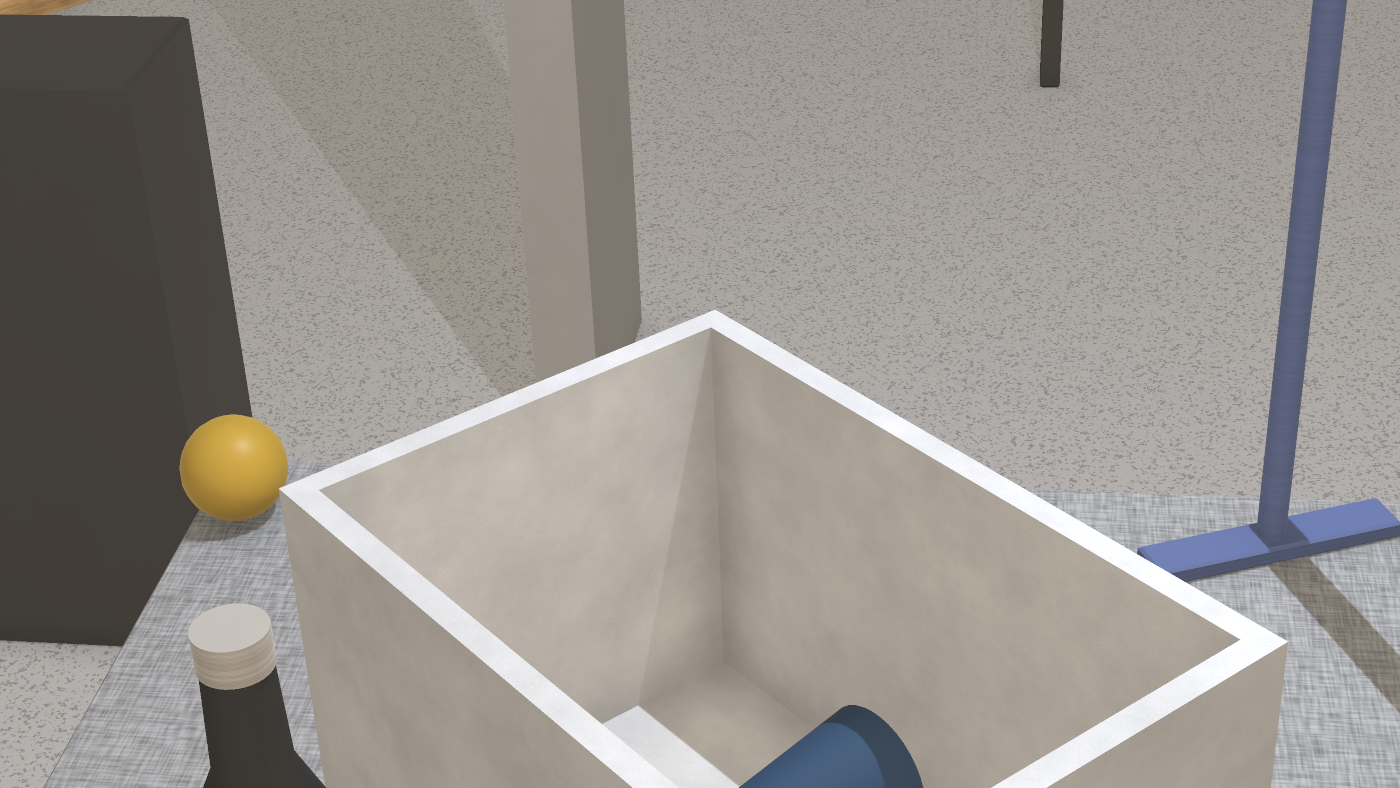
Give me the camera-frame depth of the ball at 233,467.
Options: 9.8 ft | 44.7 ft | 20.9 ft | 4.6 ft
4.6 ft

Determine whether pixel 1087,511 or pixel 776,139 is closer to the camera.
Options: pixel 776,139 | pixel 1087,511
pixel 1087,511

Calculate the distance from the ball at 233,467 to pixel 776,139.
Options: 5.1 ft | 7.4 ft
7.4 ft

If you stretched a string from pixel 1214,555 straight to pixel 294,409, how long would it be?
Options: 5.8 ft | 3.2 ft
5.8 ft

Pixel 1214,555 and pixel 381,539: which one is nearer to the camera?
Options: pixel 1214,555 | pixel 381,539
pixel 381,539

